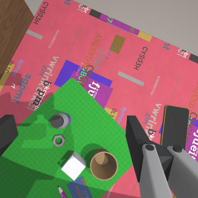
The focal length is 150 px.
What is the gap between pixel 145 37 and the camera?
1.659ft

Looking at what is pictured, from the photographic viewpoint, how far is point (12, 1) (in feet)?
2.003

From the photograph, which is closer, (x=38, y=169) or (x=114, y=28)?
(x=38, y=169)

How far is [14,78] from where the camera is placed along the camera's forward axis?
47.5cm

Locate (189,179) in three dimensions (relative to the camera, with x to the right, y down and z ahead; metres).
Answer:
(0.042, 0.038, 0.071)

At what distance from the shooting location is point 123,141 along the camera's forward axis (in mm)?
469

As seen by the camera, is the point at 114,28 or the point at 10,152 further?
the point at 114,28

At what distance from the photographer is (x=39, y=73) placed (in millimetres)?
480

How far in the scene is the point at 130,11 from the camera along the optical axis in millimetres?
1337

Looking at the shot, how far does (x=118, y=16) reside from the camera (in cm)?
132.8

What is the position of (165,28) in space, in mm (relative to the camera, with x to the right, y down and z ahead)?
(585, -622, 1334)

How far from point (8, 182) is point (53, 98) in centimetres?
28.3

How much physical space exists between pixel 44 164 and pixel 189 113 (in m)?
0.478

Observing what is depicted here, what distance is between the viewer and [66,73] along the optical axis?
19.01 inches

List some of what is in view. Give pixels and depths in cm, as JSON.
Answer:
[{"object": "phone", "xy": [175, 126], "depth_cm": 47.2}, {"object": "bottle", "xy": [60, 120], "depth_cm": 35.9}, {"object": "nut", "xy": [55, 142], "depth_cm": 44.9}, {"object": "cup", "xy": [103, 165], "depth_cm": 45.1}, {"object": "cube", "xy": [73, 166], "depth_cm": 40.9}, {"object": "card", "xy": [79, 188], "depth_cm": 45.0}]

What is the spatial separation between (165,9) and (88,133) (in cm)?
141.5

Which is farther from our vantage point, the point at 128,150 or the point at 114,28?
the point at 114,28

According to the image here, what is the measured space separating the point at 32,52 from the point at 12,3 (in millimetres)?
310
